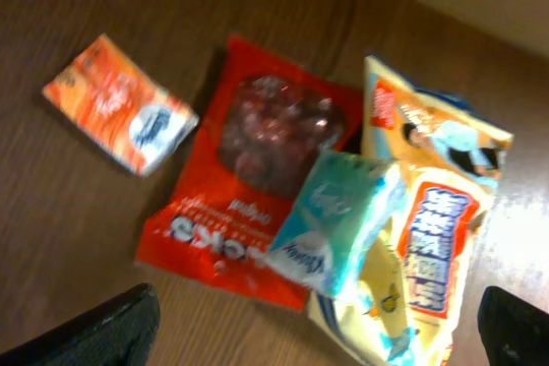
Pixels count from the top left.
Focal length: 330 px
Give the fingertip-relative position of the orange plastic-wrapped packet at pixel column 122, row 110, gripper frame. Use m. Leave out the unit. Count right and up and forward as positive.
(-0.128, 0.025, 0.141)
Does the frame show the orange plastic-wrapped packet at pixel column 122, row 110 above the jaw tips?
yes
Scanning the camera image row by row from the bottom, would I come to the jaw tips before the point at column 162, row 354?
no
